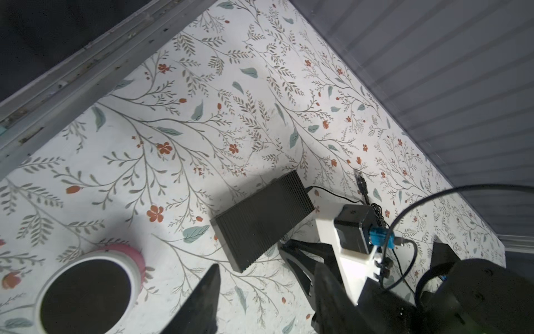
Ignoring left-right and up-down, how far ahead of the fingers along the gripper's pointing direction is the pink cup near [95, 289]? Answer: about 3.1 cm
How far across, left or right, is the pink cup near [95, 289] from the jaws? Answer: left: 13.2 cm
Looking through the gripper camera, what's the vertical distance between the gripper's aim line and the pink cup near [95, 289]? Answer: down: 5.7 cm
